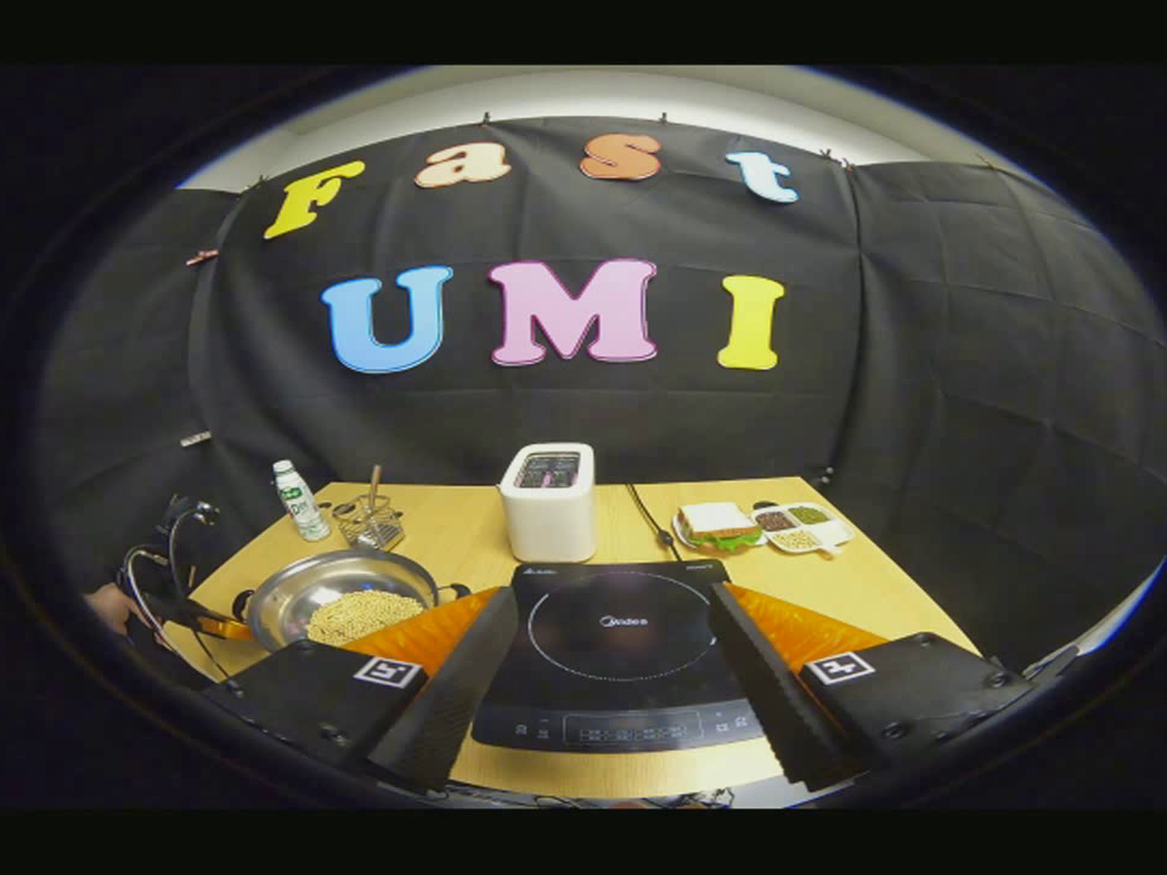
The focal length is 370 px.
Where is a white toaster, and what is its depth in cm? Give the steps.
Location: (546, 484)
Edge pixels: (503, 502), (593, 502)
Size in pixels = 593 - 503 = 90 px
Actual size ~ 11.6 cm
Distance from the camera = focal length * actual size / size in pixels = 370 * 11.6 / 90 = 47.7 cm
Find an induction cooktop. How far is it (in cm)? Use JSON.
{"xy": [616, 684], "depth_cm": 26.0}
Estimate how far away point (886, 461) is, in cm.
75.1
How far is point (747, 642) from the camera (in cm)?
9.7
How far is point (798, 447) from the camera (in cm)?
87.6
